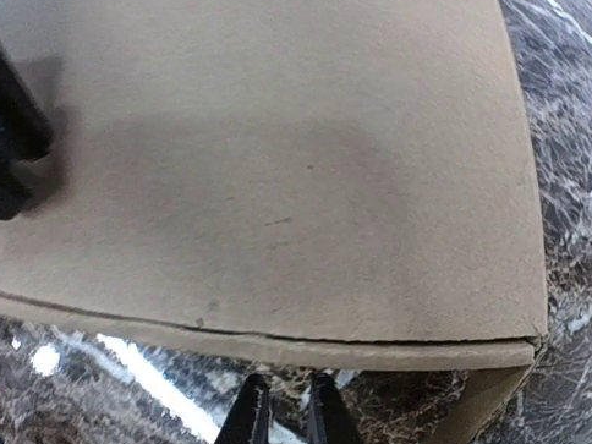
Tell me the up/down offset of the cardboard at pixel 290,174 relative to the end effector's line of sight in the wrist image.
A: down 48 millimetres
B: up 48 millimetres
B: up 48 millimetres
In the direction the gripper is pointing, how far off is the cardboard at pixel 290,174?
22 millimetres.
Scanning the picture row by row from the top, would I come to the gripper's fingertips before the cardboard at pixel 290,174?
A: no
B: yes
A: no
